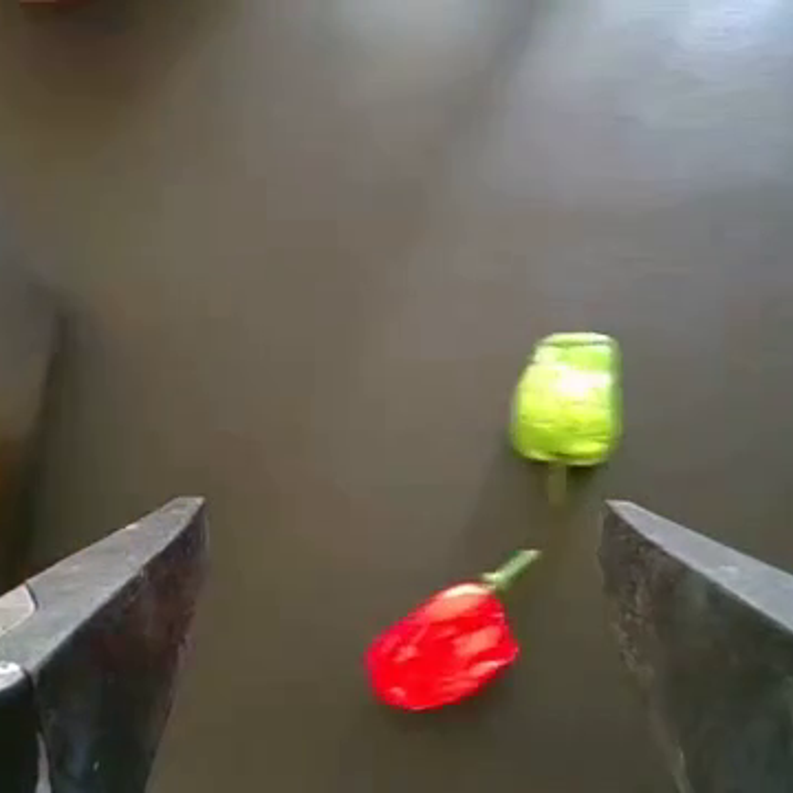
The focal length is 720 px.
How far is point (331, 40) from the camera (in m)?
0.264
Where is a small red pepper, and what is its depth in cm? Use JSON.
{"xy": [448, 648], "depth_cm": 17.8}
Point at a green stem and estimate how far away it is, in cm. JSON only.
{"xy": [525, 558], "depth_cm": 19.3}
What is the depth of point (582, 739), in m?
0.176
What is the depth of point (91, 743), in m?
0.069
